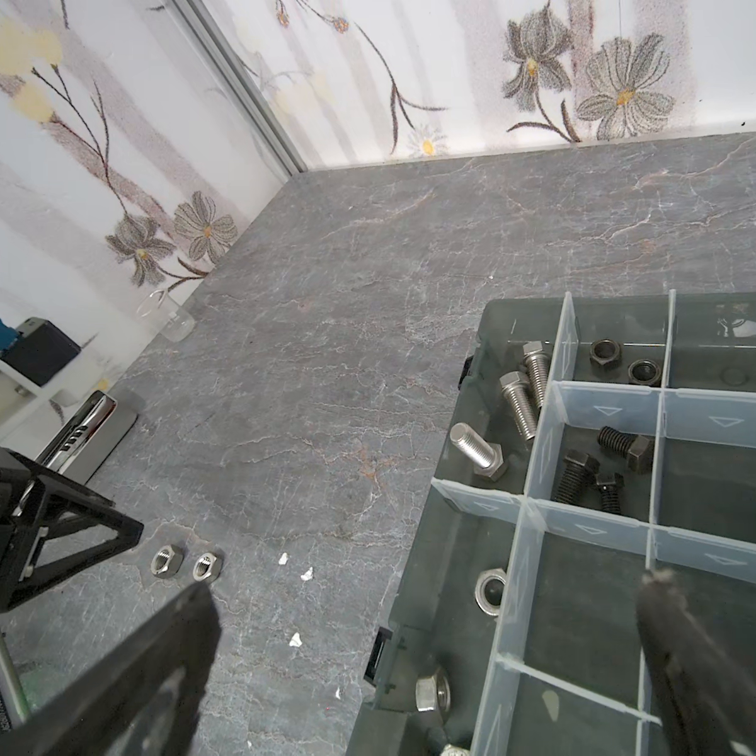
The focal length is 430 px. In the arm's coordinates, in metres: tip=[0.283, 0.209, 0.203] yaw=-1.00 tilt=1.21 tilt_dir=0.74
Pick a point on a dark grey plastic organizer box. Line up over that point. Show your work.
Dark grey plastic organizer box: pixel (736, 470)
Where the gripper would land: (565, 697)
Offset right in the picture ≈ 0.120 m
Offset up in the picture ≈ 0.098 m
Picture right, in the arm's axes = (cos(yaw), sin(yaw)) = (cos(-1.00), sin(-1.00)) = (0.540, -0.841)
Picture up, in the arm's axes = (-sin(yaw), cos(yaw)) = (0.841, 0.540)
Move = offset right × picture right + offset up × picture up = 0.120 × (0.540, -0.841) + 0.098 × (0.841, 0.540) = (0.147, -0.048) m
Target = tip + move = (0.283, 0.209) + (0.147, -0.048) = (0.430, 0.161) m
Distance to move = √(0.147² + (-0.048)²) = 0.155 m
Lined up before the move (within 0.02 m)? 0.155 ≥ 0.02, so no
